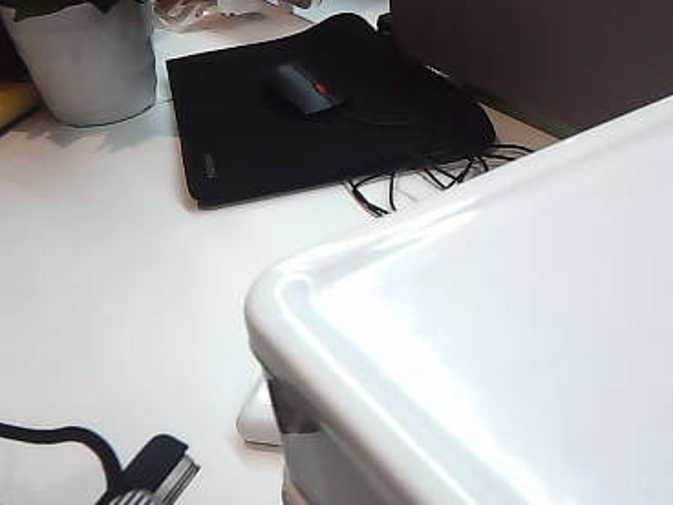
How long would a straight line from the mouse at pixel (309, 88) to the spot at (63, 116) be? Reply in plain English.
The Euclidean distance from the mouse at pixel (309, 88) to the spot at (63, 116) measures 294 mm.

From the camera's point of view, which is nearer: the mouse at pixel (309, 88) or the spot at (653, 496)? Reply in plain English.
Between the mouse at pixel (309, 88) and the spot at (653, 496), the lens is nearest to the spot at (653, 496).

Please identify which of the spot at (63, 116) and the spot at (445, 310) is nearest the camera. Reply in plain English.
The nearer to the camera, of the spot at (63, 116) and the spot at (445, 310), is the spot at (445, 310).

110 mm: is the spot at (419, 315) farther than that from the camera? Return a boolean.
True

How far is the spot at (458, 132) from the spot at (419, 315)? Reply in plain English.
Taking depth into account, the spot at (458, 132) and the spot at (419, 315) are 633 mm apart.

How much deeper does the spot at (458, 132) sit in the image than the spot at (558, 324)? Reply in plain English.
The depth offset of the spot at (458, 132) relative to the spot at (558, 324) is 620 mm.

